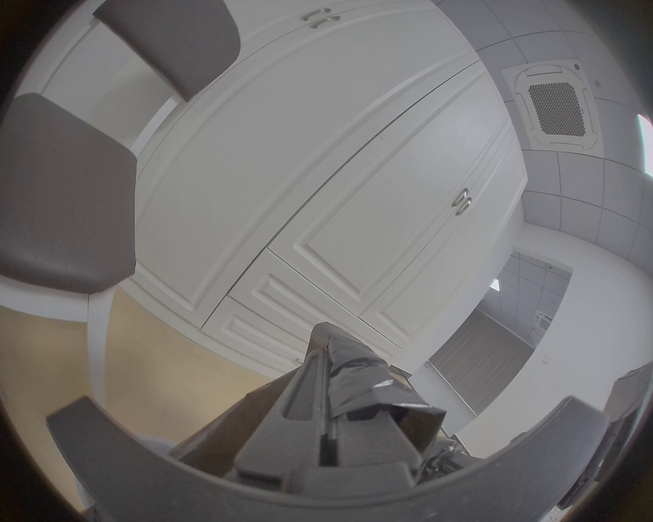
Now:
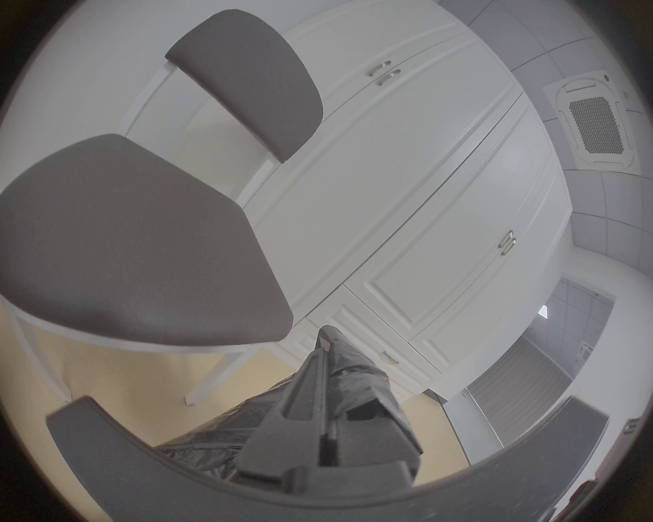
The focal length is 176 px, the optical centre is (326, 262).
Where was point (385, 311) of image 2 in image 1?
[325, 280]
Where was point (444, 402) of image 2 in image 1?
[408, 376]
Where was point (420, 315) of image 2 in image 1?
[369, 283]
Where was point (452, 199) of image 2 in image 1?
[397, 144]
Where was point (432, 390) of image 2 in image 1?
[395, 366]
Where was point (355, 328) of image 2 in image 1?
[291, 304]
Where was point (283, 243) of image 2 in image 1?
[190, 200]
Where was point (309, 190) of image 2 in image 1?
[220, 132]
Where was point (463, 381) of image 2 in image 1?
[425, 354]
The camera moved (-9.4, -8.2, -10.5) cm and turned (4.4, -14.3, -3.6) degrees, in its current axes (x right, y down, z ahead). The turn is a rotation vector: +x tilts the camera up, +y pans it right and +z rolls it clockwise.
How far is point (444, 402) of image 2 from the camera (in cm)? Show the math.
Match in image 1: (408, 376)
Lens distortion: too large to triangulate
Depth by eye ≈ 164.2 cm
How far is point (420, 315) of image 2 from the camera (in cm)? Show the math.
Match in image 1: (369, 283)
Lens distortion: too large to triangulate
Depth by eye ≈ 62.0 cm
